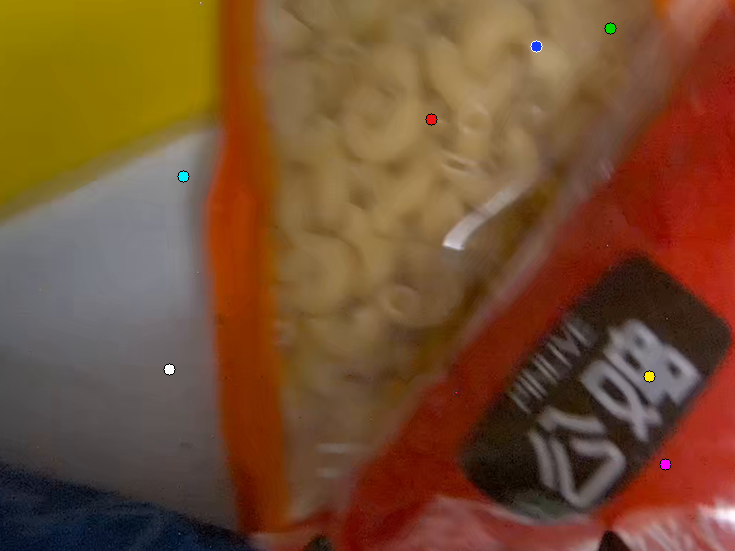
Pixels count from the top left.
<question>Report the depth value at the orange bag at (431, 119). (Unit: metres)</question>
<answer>0.125 m from the camera.</answer>
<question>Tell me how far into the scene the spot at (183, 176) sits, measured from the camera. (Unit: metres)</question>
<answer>Estimated at 0.176 m.</answer>
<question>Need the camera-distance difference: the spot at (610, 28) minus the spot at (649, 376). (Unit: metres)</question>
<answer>0.029 m.</answer>
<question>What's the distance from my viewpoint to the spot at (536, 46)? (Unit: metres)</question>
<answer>Close to 0.120 m.</answer>
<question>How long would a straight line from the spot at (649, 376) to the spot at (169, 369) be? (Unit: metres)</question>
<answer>About 0.143 m apart.</answer>
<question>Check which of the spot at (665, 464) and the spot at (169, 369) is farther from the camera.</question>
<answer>It would be the spot at (169, 369).</answer>
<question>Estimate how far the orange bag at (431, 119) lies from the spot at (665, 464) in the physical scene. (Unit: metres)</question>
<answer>Just about 0.092 m.</answer>
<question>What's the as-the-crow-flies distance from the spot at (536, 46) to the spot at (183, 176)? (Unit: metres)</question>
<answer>0.119 m or so.</answer>
